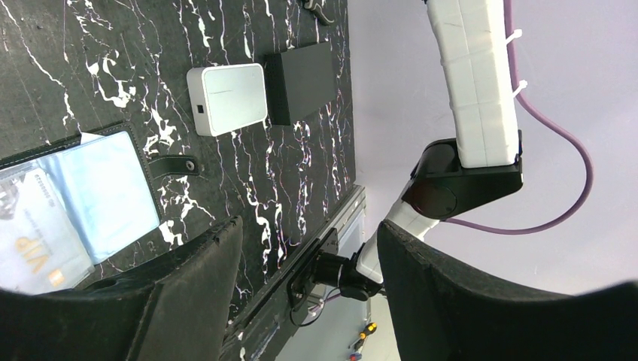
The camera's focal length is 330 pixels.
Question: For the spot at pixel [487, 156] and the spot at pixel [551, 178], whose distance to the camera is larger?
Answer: spot at pixel [551, 178]

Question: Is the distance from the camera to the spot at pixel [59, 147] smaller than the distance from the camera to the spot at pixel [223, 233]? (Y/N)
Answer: N

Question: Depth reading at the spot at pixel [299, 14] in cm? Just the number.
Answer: 50.5

